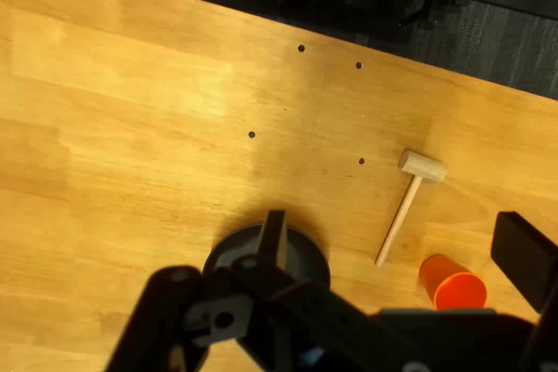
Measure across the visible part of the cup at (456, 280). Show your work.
Actual size ~ 8.4 cm
Edges: (421, 282), (481, 280)
Size in pixels = sqrt((481 - 421)**2 + (282 - 280)**2) = 60 px
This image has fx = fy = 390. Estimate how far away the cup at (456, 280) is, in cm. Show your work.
Distance from the camera = focal length * actual size / size in pixels = 390 * 8.4 / 60 = 54.6 cm
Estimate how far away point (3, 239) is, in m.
0.538
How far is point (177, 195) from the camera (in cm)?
54.3
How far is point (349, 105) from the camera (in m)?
0.537
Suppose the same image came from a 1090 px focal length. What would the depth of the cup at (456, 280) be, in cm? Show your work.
Distance from the camera = focal length * actual size / size in pixels = 1090 * 8.4 / 60 = 152.6 cm
